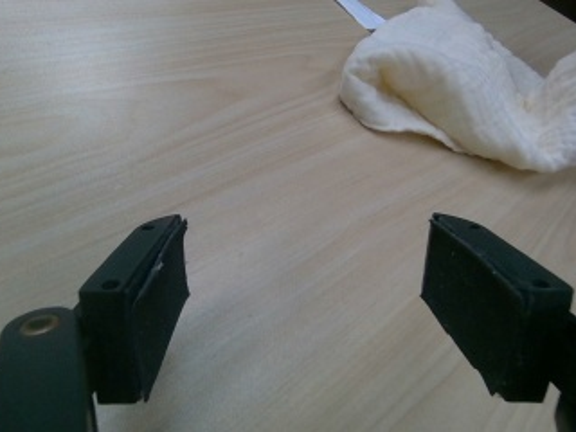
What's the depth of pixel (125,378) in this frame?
0.066 meters
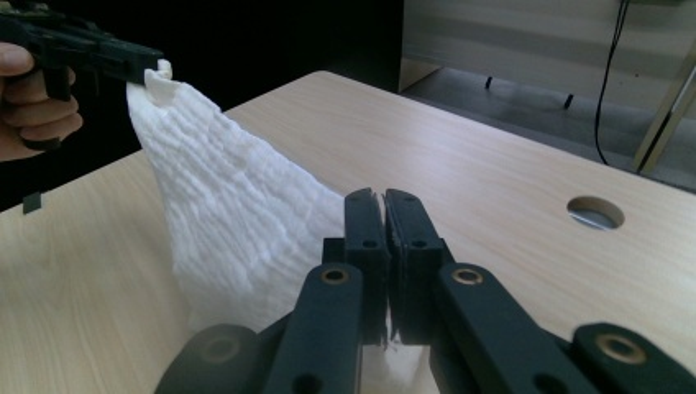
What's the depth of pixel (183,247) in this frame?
0.206 meters
